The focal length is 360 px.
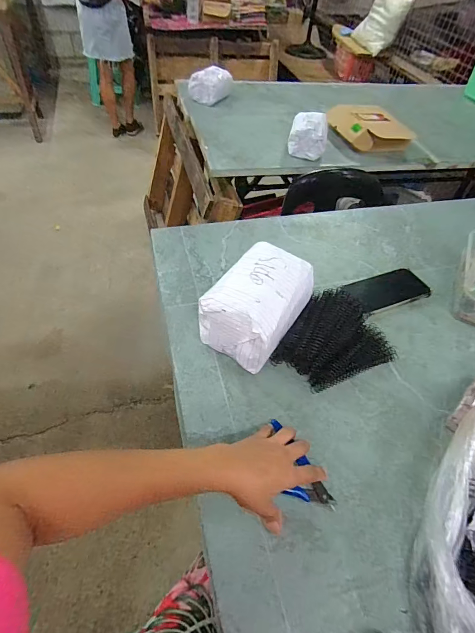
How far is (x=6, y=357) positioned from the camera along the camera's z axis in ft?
4.970

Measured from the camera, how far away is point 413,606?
14.62 inches

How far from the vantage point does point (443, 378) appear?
572mm

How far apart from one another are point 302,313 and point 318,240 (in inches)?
11.54

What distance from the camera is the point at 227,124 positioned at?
1448 mm

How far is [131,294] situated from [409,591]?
5.634 feet

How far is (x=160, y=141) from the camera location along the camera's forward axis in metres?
2.101

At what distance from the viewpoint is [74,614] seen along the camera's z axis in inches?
40.48

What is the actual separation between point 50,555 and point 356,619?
1044 millimetres

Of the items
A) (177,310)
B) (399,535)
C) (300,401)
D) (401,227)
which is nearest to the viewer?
(399,535)

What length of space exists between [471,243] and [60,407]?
1.456 metres

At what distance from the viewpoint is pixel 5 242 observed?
195.8 centimetres

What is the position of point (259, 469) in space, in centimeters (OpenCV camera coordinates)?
(2.3, 15.9, 36.8)

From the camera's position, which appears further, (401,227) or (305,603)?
(401,227)

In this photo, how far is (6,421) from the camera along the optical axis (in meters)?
1.358

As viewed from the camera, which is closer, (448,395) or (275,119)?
(448,395)

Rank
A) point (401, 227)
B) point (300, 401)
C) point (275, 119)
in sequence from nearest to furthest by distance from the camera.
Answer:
point (300, 401), point (401, 227), point (275, 119)

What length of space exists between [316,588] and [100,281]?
1707 mm

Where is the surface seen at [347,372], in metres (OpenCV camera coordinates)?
(0.170, 0.087, 0.550)

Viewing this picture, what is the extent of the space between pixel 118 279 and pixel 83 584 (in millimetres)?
1289

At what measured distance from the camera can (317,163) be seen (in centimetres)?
130.1

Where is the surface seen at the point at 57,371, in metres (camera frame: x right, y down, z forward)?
(-0.806, 0.249, 1.596)

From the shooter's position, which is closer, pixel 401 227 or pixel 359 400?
pixel 359 400
